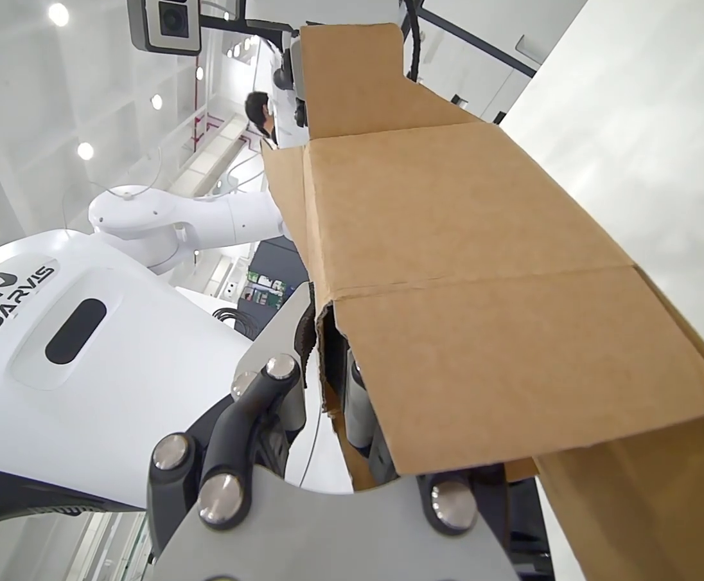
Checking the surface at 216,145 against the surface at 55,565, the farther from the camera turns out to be the surface at 216,145.
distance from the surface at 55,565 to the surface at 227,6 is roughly 656.0 centimeters
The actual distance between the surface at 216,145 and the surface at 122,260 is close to 674.4 centimeters.
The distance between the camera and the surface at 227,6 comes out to 20.1 centimeters.
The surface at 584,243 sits 9.2 centimeters from the camera.
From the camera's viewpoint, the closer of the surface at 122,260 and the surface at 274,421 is the surface at 274,421.
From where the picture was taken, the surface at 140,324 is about 31.7 centimeters away.
